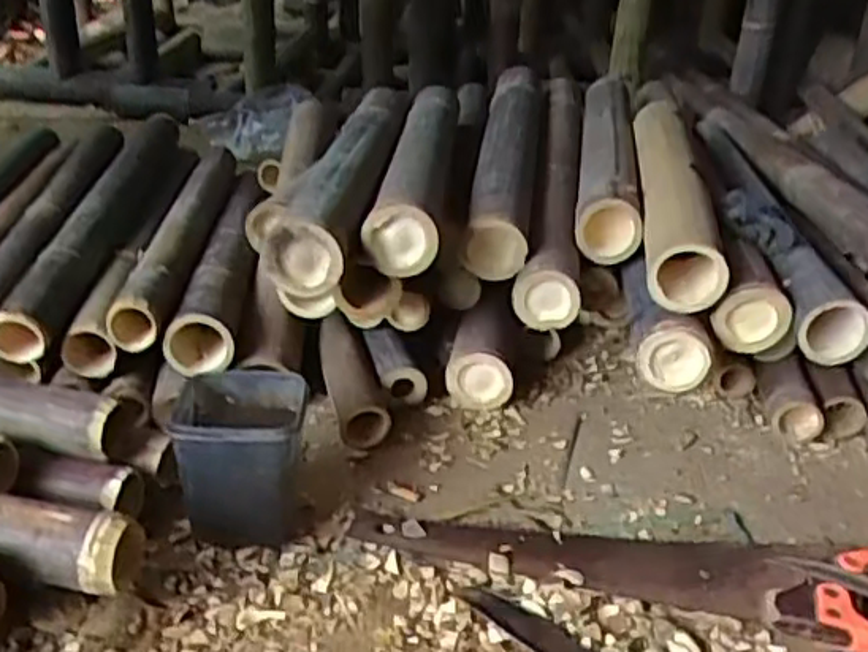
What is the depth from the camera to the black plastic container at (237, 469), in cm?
81.7
